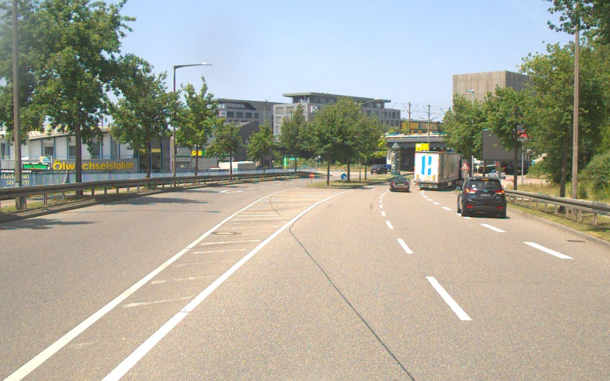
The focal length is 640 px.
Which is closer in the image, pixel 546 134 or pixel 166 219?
pixel 166 219

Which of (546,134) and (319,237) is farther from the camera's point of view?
(546,134)

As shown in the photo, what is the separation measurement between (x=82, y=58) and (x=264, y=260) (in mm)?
22479

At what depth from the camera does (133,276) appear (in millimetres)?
9539

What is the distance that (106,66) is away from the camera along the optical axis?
92.7 feet

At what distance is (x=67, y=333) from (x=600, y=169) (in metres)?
35.8

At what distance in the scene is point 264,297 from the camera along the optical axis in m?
8.10

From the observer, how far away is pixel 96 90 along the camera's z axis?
28.0 meters

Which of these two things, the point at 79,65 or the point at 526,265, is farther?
the point at 79,65

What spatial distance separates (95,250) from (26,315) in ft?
18.9

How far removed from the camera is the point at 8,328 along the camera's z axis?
633 cm

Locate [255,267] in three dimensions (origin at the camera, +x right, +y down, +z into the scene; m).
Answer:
(-0.81, 1.21, 10.55)

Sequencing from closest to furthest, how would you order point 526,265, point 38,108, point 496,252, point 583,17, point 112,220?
point 526,265
point 496,252
point 583,17
point 112,220
point 38,108

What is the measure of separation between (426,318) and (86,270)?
18.8ft

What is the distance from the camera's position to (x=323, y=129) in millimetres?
62220

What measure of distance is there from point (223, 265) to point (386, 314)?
4.27 m

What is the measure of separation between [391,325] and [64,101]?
22.7 m

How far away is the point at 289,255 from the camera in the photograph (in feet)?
40.0

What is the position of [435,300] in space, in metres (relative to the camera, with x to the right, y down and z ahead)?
(1.65, 1.32, 7.99)

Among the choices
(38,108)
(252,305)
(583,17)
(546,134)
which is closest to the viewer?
(252,305)

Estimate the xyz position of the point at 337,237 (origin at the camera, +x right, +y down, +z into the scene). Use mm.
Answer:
(805, 1114, 15843)

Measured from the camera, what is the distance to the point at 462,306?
7.59 meters

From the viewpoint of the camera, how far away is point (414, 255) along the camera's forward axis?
41.1 feet
